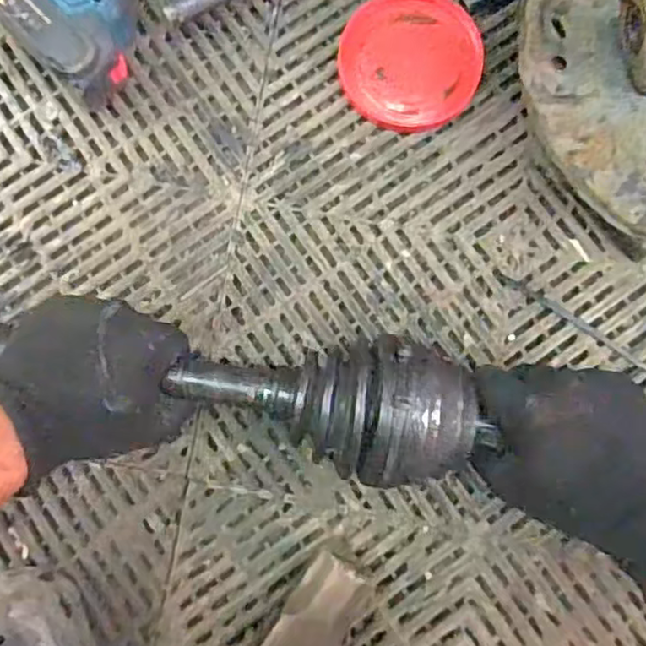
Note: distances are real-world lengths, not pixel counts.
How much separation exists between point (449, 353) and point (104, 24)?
0.320 meters

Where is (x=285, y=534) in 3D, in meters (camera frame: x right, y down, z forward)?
(-0.027, 0.143, 0.484)

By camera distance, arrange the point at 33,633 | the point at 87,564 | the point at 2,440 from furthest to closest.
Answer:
the point at 87,564 → the point at 33,633 → the point at 2,440

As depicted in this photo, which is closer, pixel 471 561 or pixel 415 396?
pixel 415 396

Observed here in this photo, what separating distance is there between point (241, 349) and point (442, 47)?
10.30 inches

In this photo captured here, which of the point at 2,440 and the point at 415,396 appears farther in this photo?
the point at 415,396

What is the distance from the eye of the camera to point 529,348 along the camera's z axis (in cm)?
48.6

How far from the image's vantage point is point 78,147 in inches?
18.83

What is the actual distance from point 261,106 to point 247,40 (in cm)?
5.2

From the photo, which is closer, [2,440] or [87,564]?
[2,440]

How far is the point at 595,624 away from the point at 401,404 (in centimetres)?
23.6

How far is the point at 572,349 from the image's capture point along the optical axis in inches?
19.07

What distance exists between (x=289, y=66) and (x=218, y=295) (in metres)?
0.178

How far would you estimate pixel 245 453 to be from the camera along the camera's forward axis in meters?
0.484

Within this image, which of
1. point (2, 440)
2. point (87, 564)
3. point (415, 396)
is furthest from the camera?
point (87, 564)

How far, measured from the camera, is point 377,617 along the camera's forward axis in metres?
0.481

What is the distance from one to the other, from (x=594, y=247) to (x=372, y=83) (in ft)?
0.644

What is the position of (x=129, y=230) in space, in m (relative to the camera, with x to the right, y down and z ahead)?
(-0.141, -0.069, 0.484)

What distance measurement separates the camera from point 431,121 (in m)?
0.483

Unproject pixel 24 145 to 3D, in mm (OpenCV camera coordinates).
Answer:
(-218, -130, 476)

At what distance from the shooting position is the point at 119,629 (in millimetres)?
478

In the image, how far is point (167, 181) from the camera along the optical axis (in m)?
0.484

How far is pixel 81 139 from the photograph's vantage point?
1.569 feet
